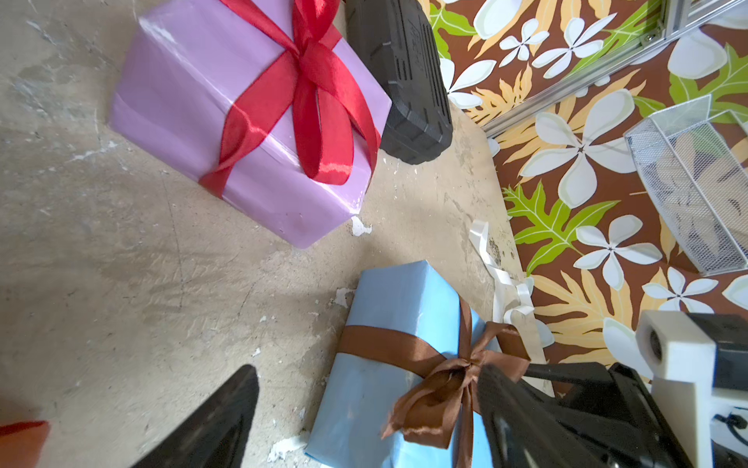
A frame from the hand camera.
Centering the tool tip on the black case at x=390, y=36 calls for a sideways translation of 0.8 in right.
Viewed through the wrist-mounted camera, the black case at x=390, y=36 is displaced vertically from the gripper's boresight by 5.5 in up.
